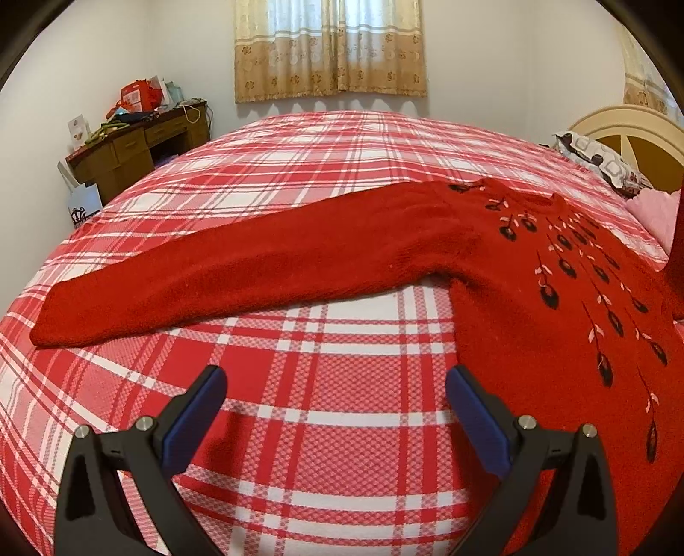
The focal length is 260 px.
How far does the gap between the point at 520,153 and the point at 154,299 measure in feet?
3.02

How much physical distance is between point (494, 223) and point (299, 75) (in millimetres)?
2038

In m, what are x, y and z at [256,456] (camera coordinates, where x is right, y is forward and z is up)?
(-0.035, 0.098, -0.075)

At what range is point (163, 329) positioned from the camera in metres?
0.15

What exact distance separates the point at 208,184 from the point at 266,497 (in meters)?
0.39

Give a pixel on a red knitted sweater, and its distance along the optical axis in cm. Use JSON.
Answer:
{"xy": [535, 300], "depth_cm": 14.9}

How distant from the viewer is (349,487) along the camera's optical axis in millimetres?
87

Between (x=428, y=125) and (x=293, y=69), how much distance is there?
4.672ft

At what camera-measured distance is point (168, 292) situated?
167mm

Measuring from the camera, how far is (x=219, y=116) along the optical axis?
69.30 inches

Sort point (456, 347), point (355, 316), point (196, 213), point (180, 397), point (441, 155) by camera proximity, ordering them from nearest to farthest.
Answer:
point (180, 397) → point (456, 347) → point (355, 316) → point (196, 213) → point (441, 155)

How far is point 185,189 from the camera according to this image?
0.33 metres

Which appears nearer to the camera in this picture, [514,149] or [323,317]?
[323,317]

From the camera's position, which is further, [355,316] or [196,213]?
[196,213]

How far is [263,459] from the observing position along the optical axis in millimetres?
97

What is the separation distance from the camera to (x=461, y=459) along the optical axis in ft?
0.30

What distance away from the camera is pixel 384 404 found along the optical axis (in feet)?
0.38

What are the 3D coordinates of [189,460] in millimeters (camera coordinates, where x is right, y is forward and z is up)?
(-50, 66, -59)
